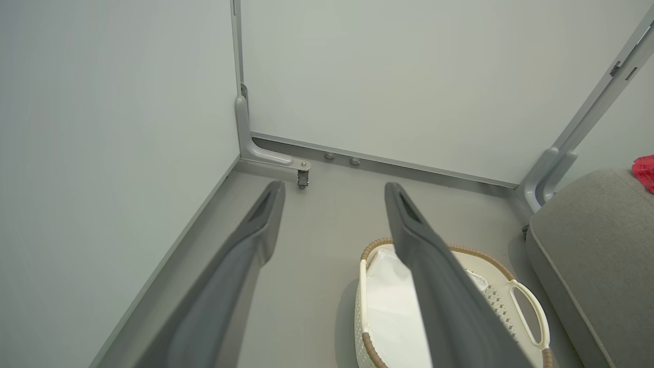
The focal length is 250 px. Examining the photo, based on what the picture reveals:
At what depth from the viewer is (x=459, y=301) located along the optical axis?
0.061 meters

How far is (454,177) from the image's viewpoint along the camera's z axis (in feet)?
3.057

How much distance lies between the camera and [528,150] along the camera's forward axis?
75.0 cm

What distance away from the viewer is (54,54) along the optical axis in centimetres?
21.1

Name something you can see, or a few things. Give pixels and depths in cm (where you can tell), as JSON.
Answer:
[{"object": "seat", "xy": [593, 245], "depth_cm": 45.6}, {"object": "red scrap", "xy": [644, 173]}, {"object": "basket", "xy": [528, 307], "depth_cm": 41.9}]

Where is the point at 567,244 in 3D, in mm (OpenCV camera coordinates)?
(511, 149, 508)

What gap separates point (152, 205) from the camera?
39.4cm

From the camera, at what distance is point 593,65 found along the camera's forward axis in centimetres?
59.2

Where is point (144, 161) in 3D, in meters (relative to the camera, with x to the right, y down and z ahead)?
(-0.265, -0.020, 0.357)

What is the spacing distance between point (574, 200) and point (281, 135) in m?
0.773

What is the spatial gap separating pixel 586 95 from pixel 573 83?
6.0 cm

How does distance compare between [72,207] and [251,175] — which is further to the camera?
[251,175]

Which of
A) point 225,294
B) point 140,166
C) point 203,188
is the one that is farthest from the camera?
point 203,188

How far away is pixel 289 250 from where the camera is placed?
0.598 metres

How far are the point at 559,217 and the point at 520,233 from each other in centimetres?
23.9

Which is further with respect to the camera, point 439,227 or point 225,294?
point 439,227

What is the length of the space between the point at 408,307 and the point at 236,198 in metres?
0.510

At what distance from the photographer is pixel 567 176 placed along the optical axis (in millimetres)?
788
